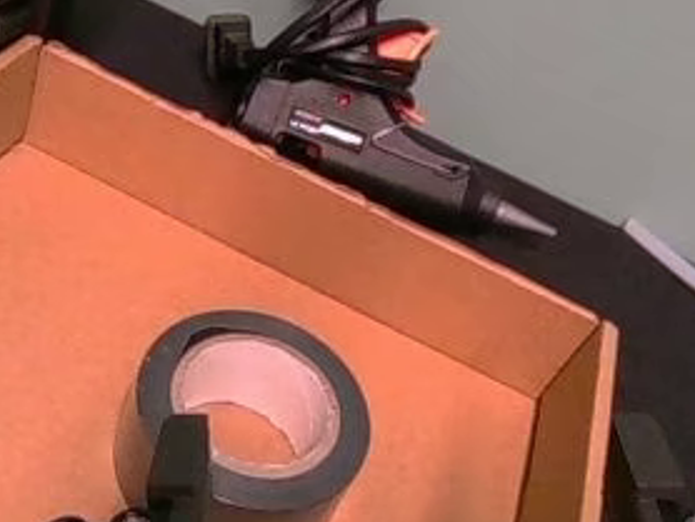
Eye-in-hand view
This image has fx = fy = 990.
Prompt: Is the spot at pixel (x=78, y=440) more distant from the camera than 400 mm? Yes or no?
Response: No

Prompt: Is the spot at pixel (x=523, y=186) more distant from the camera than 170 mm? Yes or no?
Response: Yes

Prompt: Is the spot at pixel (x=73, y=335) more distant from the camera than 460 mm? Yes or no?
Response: No

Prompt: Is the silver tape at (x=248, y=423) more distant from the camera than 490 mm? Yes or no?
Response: No

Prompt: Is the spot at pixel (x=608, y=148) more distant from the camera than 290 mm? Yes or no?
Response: Yes

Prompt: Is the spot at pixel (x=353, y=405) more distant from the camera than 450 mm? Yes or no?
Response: No

